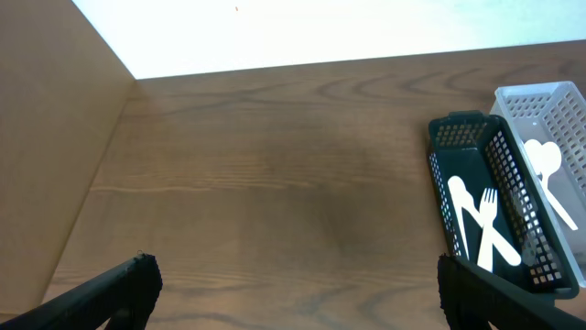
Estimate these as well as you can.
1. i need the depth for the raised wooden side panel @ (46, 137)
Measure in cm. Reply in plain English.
The distance from the camera to the raised wooden side panel @ (46, 137) is 57.2 cm.
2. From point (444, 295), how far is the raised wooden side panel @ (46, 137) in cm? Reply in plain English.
The straight-line distance between point (444, 295) and the raised wooden side panel @ (46, 137) is 72.2 cm.
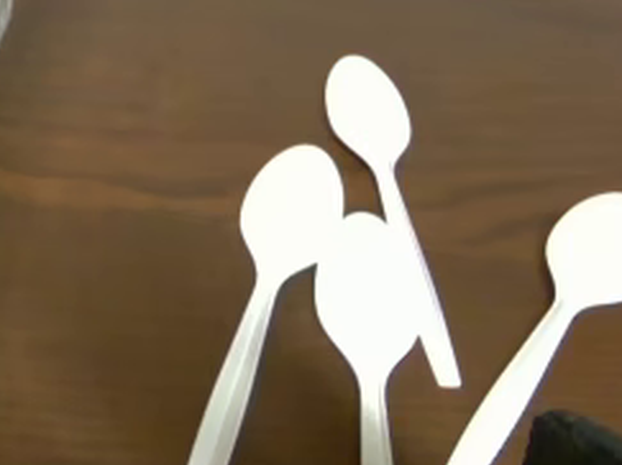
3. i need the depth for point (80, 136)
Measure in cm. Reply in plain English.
The distance from the camera to point (80, 136) is 33.7 cm.
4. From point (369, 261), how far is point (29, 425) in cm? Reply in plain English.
The straight-line distance between point (369, 261) and point (29, 425) is 14.6 cm.
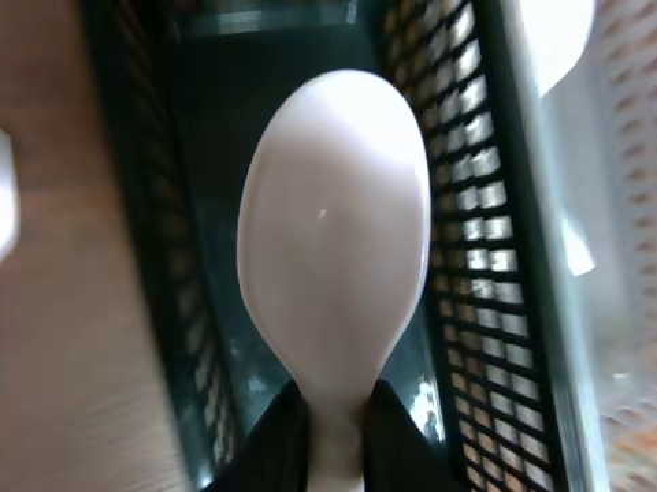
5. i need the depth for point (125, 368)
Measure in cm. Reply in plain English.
The distance from the camera to point (125, 368) is 19.6 cm.
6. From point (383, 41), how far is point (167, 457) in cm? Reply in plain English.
The straight-line distance between point (383, 41) and point (167, 457) is 21.8 cm.
